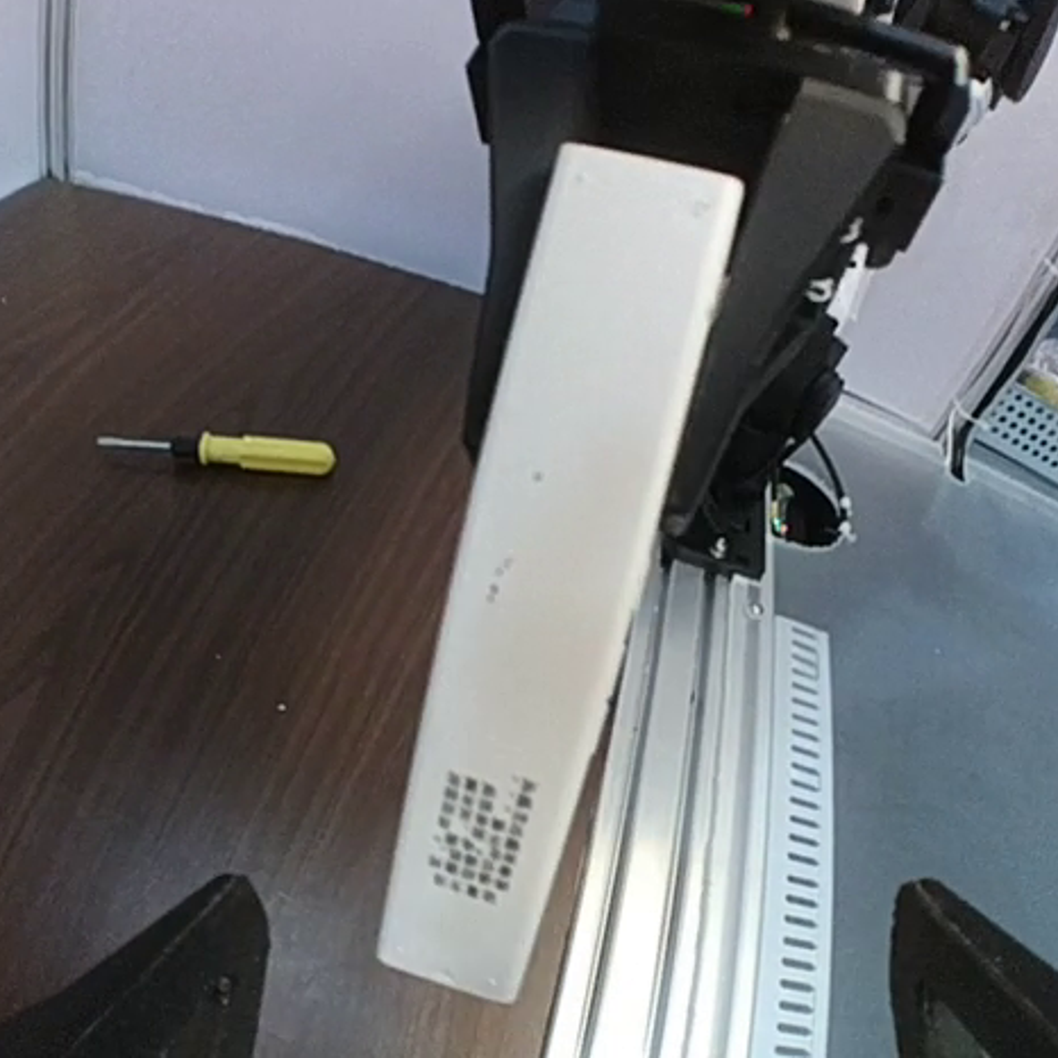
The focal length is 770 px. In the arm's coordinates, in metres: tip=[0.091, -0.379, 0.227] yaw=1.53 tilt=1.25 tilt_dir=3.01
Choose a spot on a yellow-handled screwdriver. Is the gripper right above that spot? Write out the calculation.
Yellow-handled screwdriver: at (255, 455)
Where the gripper would land: (507, 998)
Error right in the picture ≈ -0.143 m
Error up in the picture ≈ 0.307 m
Picture right, in the arm's axes = (cos(yaw), sin(yaw)) = (cos(1.53), sin(1.53)) = (0.041, 0.999)
Picture up, in the arm's axes = (-sin(yaw), cos(yaw)) = (-0.999, 0.041)
Move = error right * picture right + error up * picture up = -0.143 * (0.041, 0.999) + 0.307 * (-0.999, 0.041) = (-0.313, -0.130) m
Target = tip + move = (0.091, -0.379) + (-0.313, -0.130) = (-0.222, -0.509) m
Distance to move = sqrt((-0.313)^2 + (-0.130)^2) = 0.339 m
Lined up (within 0.02 m)? 0.339 >= 0.02, so no
